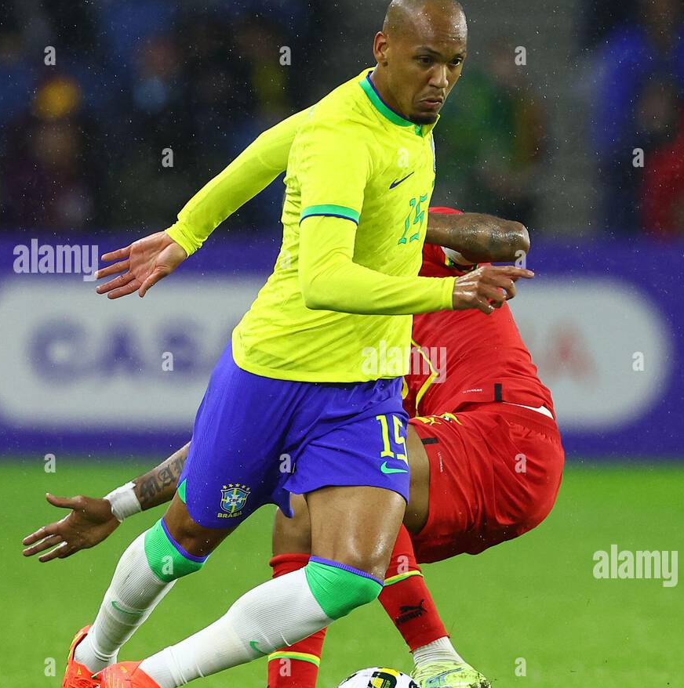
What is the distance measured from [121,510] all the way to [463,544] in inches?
42.7

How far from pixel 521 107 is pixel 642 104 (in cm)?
93

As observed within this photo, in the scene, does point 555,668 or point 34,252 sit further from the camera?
point 34,252

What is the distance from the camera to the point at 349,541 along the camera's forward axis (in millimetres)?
4555

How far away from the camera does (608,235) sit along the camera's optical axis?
40.4 ft

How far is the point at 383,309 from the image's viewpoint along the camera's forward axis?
434 cm

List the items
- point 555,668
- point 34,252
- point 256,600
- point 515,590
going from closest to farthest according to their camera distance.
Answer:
point 256,600
point 555,668
point 515,590
point 34,252

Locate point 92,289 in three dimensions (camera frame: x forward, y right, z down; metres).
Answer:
(11.47, -1.59, -0.35)

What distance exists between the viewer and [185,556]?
4854 millimetres

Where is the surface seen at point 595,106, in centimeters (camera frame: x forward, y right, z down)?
(1339, 190, -178)

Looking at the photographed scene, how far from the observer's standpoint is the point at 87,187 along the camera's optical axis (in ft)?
42.0

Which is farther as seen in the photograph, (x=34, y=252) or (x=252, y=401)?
(x=34, y=252)

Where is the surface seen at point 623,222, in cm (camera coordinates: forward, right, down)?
(1258, 198, -86)

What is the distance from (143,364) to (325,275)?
23.8 feet

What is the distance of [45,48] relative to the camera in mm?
13297

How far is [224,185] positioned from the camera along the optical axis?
5.12m

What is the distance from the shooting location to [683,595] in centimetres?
818

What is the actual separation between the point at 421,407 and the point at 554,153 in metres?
8.02

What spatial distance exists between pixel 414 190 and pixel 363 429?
2.15 feet

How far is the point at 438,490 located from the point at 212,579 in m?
3.43

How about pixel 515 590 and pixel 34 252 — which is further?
pixel 34 252

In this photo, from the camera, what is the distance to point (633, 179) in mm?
12782

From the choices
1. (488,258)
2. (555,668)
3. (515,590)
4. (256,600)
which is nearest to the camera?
(256,600)
